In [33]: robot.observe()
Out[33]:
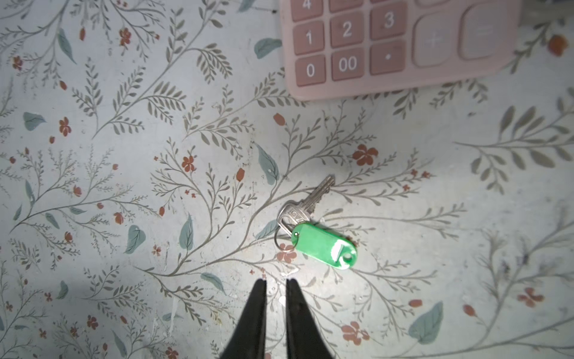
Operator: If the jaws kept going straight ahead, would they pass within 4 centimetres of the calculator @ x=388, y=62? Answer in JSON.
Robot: {"answer": false}
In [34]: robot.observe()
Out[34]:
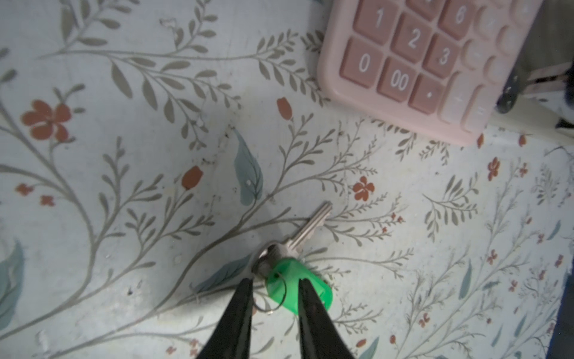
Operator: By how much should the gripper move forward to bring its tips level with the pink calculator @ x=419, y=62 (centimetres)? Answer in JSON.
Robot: {"answer_cm": 4.7}
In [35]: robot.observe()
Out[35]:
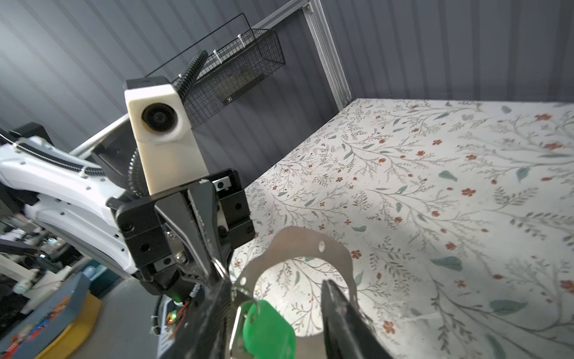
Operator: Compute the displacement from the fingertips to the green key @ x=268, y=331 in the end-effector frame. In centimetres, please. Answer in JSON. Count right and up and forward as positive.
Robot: {"right_cm": -0.3, "up_cm": -2.3, "forward_cm": -0.5}
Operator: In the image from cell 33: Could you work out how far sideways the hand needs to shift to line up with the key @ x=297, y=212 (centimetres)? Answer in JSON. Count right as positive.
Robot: {"right_cm": 1.7}
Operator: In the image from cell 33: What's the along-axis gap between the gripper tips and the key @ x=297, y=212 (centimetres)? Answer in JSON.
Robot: {"answer_cm": 6.2}
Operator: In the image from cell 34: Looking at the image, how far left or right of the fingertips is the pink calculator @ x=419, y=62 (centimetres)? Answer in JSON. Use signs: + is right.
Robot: {"right_cm": 7.1}
